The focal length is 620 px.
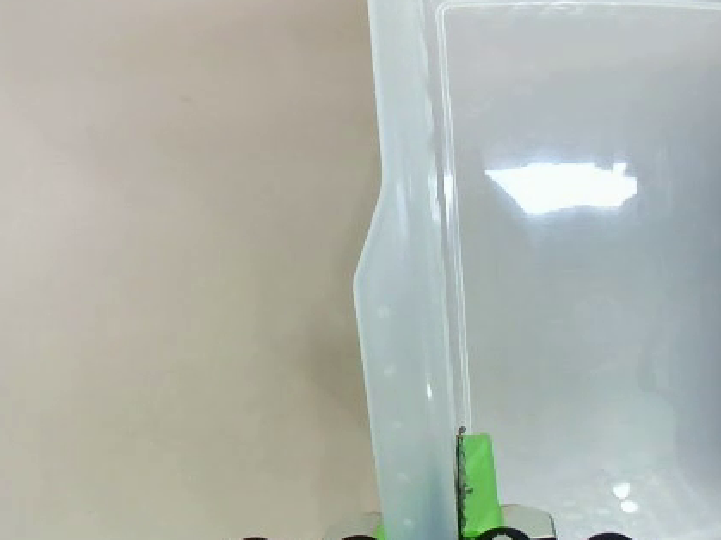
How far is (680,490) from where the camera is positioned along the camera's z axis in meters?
0.201

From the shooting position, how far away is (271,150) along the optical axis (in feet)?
0.630

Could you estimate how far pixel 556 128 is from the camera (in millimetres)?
176

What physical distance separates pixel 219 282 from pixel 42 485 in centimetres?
14.0

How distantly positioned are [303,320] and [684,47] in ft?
0.488

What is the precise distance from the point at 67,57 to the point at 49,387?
128 mm

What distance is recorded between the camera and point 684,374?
0.193 m

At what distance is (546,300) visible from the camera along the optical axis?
0.632 feet

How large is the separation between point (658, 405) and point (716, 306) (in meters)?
0.040

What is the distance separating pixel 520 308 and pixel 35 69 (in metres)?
0.188

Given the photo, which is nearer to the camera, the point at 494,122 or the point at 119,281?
the point at 494,122

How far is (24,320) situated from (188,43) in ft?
0.411

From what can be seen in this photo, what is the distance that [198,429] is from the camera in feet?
0.732

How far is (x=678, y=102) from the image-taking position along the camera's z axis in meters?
0.166

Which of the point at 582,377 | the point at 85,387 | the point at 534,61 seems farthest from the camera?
the point at 85,387

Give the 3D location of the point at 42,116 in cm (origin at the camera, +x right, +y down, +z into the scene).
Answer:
(-11.5, -5.5, 20.0)

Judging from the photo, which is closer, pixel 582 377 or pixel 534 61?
pixel 534 61

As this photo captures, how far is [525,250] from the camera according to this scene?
189 millimetres

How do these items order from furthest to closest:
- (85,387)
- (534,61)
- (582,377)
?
(85,387) > (582,377) > (534,61)

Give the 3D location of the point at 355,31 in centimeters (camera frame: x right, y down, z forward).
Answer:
(-0.3, -7.2, 17.9)

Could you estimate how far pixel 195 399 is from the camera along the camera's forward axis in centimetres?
22.0

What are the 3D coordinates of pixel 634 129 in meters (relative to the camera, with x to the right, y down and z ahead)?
(0.081, -0.043, 0.172)

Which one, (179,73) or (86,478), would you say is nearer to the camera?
(179,73)
